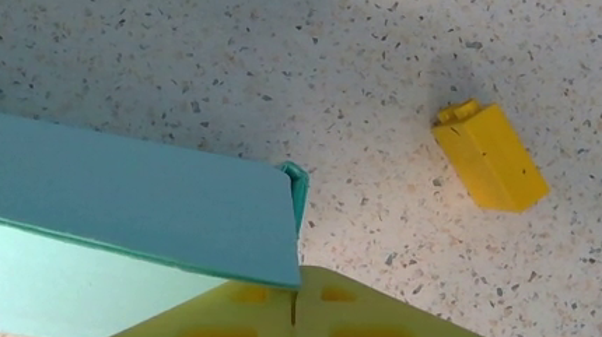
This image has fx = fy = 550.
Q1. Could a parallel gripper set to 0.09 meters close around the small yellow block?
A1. Yes

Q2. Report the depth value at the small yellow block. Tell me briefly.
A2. It's 0.196 meters away.

